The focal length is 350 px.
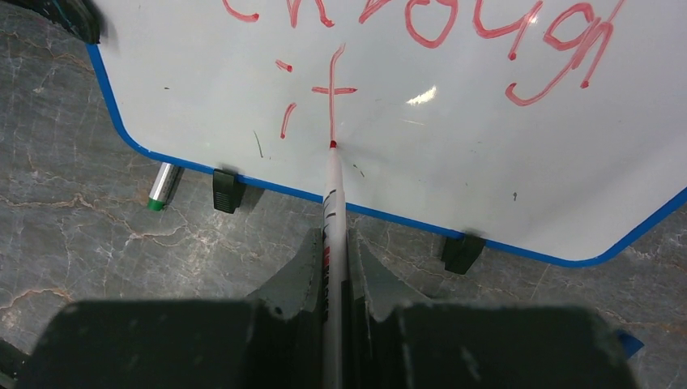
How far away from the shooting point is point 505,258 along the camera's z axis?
0.24 meters

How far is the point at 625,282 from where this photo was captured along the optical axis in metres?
0.23

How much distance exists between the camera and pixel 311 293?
0.08 metres

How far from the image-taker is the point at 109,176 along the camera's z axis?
9.54 inches

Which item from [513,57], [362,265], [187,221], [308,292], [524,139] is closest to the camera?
[308,292]

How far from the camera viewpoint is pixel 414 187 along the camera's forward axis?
191mm

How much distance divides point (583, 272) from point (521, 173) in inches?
4.62

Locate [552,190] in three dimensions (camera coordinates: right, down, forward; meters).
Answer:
(0.105, -0.003, 0.175)

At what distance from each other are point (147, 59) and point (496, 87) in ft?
0.53

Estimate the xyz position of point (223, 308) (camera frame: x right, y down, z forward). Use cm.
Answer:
(-1.2, 1.1, 3.4)

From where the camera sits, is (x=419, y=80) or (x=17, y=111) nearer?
(x=419, y=80)

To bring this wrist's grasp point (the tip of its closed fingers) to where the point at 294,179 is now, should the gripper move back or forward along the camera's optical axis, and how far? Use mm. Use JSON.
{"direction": "forward", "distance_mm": 55}

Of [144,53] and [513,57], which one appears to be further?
[144,53]

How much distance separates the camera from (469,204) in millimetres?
192

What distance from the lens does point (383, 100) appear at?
0.16m

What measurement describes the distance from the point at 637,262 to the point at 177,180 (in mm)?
319

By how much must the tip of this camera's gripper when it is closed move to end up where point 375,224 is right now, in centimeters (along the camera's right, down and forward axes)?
(2.4, 0.2, 8.8)

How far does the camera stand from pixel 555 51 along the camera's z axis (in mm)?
132

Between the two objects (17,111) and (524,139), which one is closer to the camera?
(524,139)

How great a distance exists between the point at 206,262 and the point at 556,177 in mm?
217

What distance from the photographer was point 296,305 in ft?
0.23

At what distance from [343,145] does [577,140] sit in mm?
107

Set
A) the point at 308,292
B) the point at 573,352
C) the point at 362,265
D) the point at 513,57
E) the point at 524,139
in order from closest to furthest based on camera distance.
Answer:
the point at 573,352 → the point at 308,292 → the point at 362,265 → the point at 513,57 → the point at 524,139

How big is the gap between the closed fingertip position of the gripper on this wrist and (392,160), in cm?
5.5

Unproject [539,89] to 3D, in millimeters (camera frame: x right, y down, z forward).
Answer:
(81, -44, 143)

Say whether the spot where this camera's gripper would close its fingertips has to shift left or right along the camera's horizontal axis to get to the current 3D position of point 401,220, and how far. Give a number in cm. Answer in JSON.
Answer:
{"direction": "right", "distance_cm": 3.7}

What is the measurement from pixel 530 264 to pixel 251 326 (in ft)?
0.80
